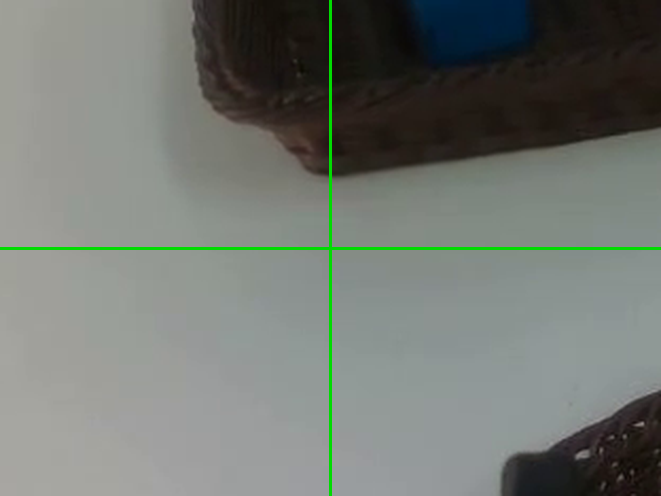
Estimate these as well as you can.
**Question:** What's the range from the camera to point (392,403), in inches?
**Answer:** 20.4 in

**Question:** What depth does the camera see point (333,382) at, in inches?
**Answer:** 20.8 in

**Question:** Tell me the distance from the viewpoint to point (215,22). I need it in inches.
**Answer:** 22.7 in

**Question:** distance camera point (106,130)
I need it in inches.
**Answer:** 25.3 in

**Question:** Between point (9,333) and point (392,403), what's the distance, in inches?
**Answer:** 6.7 in

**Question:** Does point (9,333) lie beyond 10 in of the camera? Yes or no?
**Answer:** yes

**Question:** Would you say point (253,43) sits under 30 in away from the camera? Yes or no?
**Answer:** yes

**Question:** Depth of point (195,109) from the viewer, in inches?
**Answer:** 25.4 in

